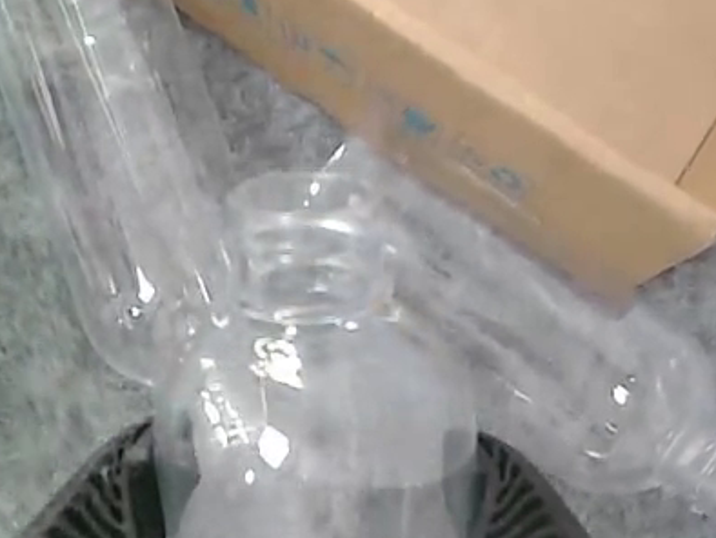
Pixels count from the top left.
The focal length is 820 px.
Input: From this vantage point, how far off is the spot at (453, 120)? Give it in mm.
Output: Approx. 170mm.
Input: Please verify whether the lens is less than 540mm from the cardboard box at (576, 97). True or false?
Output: True.
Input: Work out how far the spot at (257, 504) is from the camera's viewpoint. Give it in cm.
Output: Approx. 12.0cm.
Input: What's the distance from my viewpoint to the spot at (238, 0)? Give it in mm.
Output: Approx. 188mm.
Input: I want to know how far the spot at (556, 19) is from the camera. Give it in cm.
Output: Approx. 22.6cm.
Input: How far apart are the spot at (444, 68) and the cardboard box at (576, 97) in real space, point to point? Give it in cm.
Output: Approx. 7.5cm.
